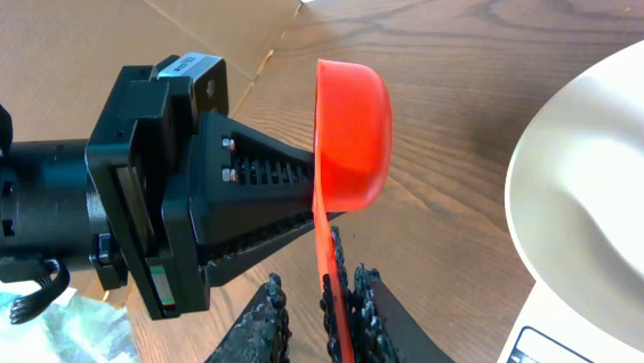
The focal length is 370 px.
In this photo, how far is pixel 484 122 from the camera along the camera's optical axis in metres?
0.372

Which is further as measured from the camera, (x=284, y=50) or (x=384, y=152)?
(x=284, y=50)

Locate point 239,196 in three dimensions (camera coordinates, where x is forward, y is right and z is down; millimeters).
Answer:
(138, -31, 6)

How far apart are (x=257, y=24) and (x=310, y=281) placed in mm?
616

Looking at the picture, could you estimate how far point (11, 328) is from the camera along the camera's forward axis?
713mm

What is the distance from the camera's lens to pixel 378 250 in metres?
0.392

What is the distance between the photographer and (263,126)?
2.338 ft

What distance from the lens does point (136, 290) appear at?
0.798 metres

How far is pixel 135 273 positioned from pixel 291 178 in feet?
0.246

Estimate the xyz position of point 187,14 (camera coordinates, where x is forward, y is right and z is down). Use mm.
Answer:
(734, -273, -340)

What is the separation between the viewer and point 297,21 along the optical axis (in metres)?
0.839

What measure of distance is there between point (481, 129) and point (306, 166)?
26.3 centimetres

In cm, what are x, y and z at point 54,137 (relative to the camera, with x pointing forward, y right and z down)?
(66.6, -50.1, -8.2)

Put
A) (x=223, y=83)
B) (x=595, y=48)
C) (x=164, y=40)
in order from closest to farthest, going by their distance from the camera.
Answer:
(x=223, y=83) < (x=595, y=48) < (x=164, y=40)

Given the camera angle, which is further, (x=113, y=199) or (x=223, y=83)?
(x=223, y=83)

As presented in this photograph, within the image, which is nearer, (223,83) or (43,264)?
(43,264)

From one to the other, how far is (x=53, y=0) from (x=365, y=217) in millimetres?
653

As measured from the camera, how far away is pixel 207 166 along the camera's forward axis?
142mm

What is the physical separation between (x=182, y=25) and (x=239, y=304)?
0.560 meters

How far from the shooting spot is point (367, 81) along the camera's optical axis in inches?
5.53

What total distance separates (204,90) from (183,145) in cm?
5.2

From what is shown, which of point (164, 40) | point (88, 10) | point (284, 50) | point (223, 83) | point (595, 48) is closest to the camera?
point (223, 83)

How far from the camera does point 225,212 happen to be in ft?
0.439
